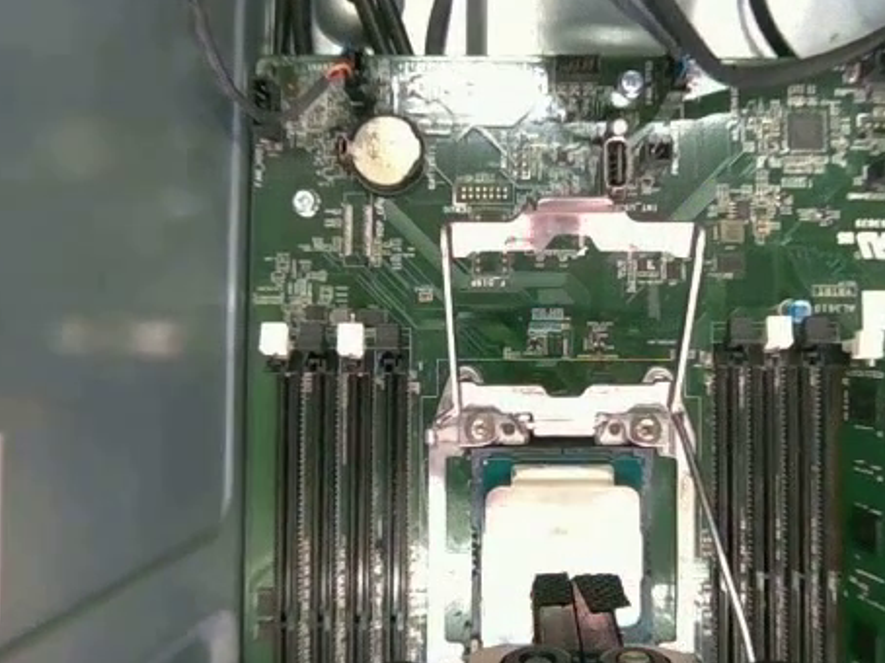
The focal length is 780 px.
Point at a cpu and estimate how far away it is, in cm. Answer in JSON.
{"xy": [562, 535], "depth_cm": 21.2}
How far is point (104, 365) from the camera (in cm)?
15.1
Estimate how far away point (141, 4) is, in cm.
16.6
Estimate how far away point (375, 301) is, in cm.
22.4
